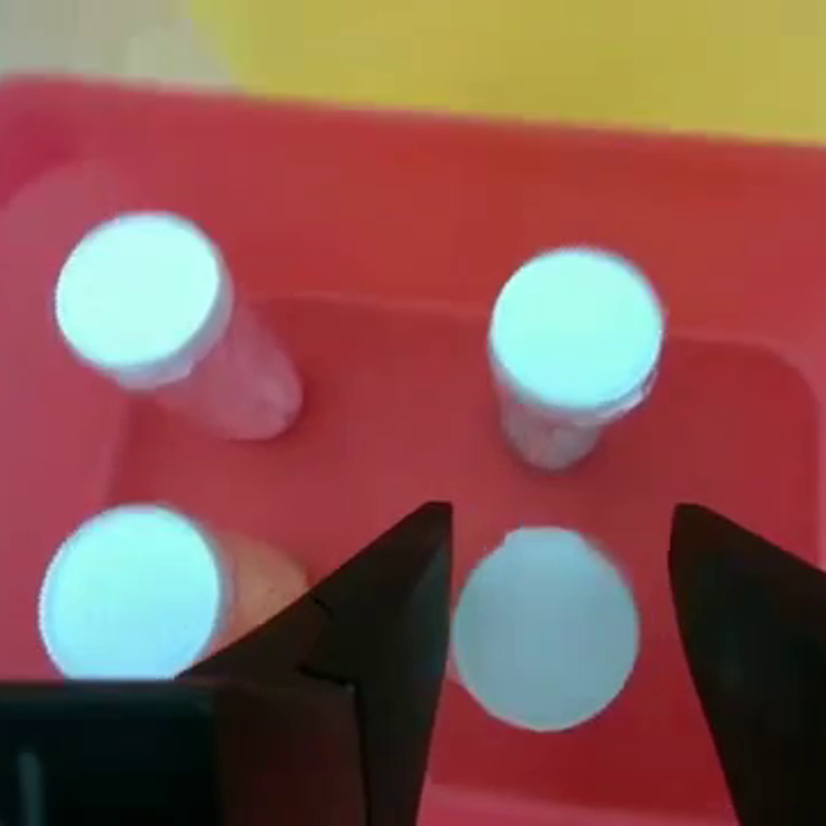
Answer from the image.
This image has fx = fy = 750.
To point right at the white cap @ column 131, row 599, I need to shift 6.2 cm left and 0.5 cm down.
In this camera frame, the fingers aim at the small white-capped medicine bottle @ column 574, row 340 once they move up.
Along the gripper's pointing direction, the yellow bin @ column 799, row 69 lies ahead of the fingertips by 7.6 cm.
In the wrist camera view, aligning the jaws with the yellow bin takes a move of 5.4 cm right and 7.2 cm up.
The image puts the small white-capped medicine bottle @ column 574, row 340 at a depth of 11.5 cm.
